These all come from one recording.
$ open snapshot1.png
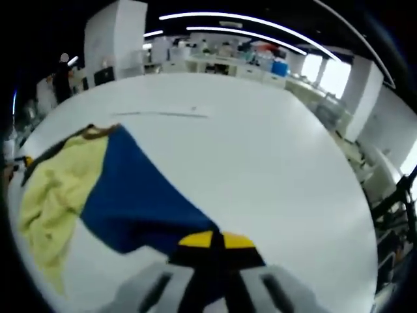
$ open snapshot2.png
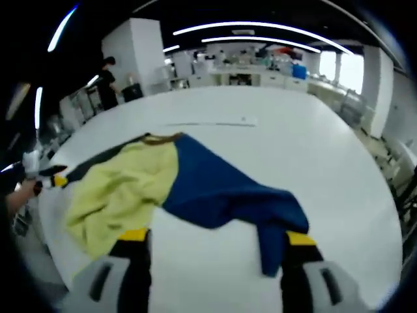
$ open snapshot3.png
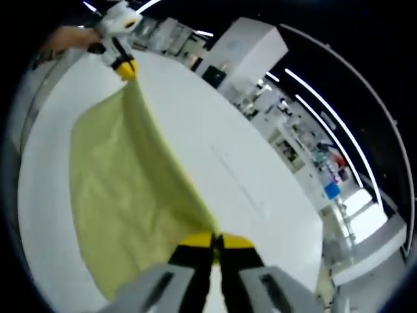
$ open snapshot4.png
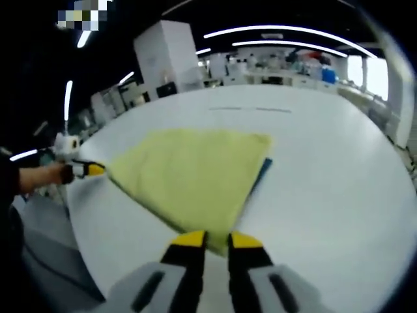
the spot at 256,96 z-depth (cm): 55
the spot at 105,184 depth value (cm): 26
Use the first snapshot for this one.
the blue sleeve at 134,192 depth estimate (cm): 16
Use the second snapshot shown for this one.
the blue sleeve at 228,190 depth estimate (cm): 19
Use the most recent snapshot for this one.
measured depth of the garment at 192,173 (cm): 22
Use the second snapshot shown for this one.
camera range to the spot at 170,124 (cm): 43
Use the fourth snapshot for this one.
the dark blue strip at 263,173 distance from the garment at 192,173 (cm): 11
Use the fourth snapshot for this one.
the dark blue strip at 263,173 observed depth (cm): 19
